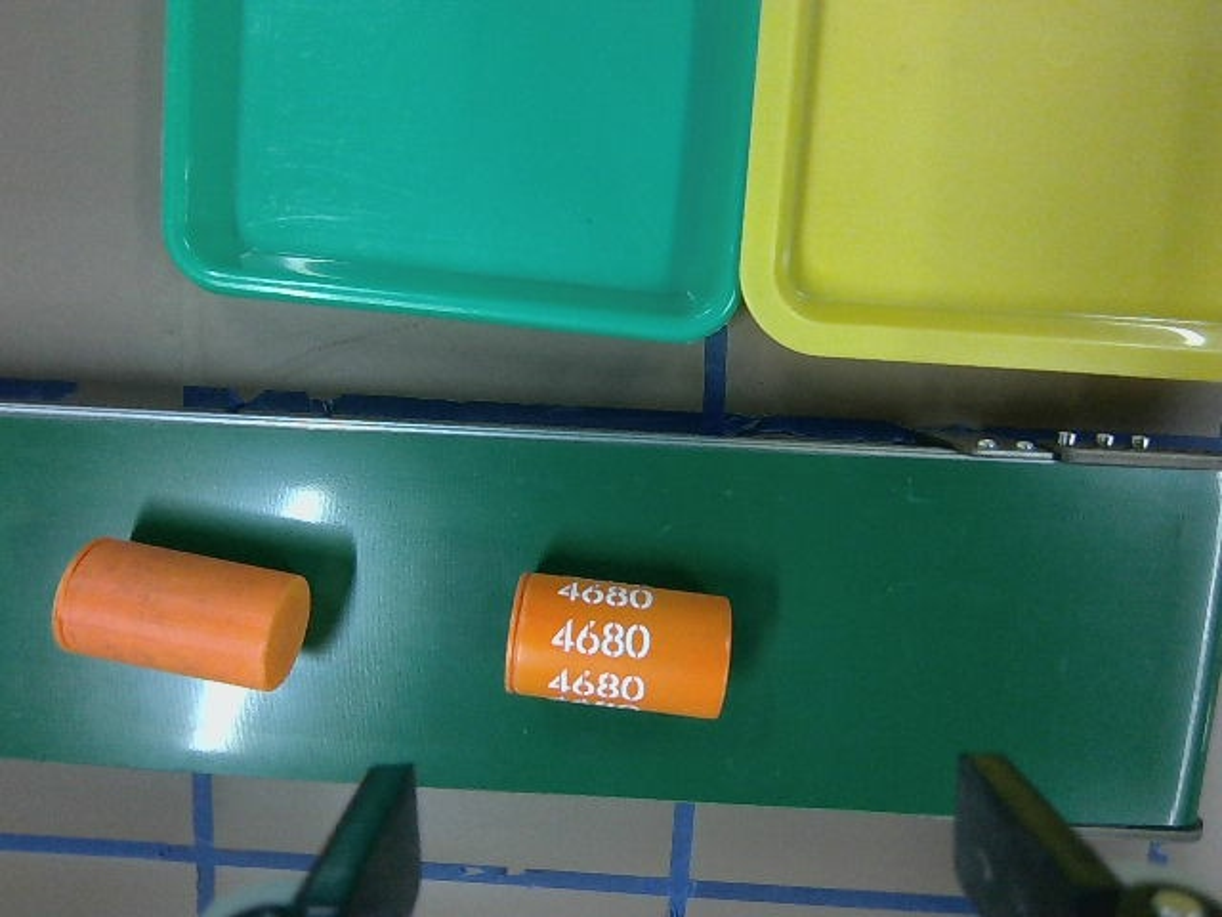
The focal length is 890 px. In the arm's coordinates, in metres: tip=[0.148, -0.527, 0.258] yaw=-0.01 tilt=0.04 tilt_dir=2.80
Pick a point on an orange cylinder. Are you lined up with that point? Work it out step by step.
Orange cylinder: at (149, 606)
Going straight down, the gripper lands at: (664, 558)
Gap right in the image ≈ -0.188 m
Gap up in the image ≈ -0.007 m
Image right, in the arm's axes = (cos(yaw), sin(yaw)) = (cos(-0.01), sin(-0.01)) = (1.000, -0.010)
Image up, in the arm's axes = (-sin(yaw), cos(yaw)) = (0.010, 1.000)
Move = gap right × image right + gap up × image up = -0.188 × (1.000, -0.010) + (-0.007) × (0.010, 1.000) = (-0.188, -0.005) m
New position = tip + move = (0.148, -0.527) + (-0.188, -0.005) = (-0.040, -0.532) m
Length of the move = √((-0.188)² + (-0.005)²) = 0.188 m
Lined up (within 0.02 m)? 0.188 ≥ 0.02, so no
